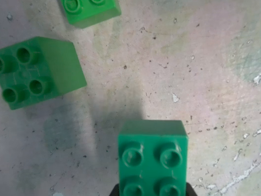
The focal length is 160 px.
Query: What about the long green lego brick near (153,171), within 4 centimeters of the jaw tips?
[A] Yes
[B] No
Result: A
